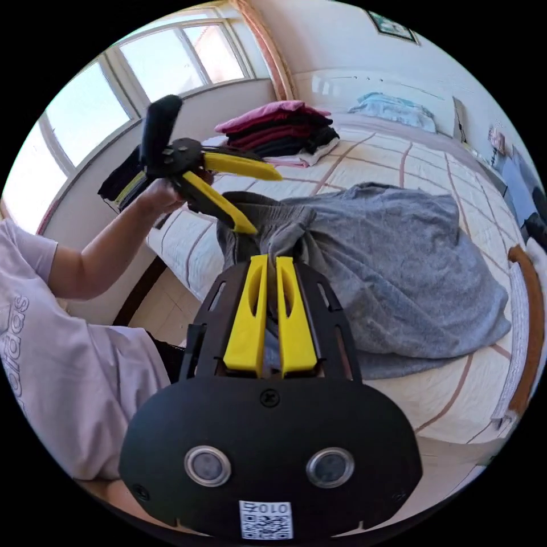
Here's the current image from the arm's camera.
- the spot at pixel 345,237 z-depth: 0.267 m.
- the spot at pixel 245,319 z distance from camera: 0.075 m.
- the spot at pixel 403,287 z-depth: 0.205 m.
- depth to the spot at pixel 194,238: 0.441 m.
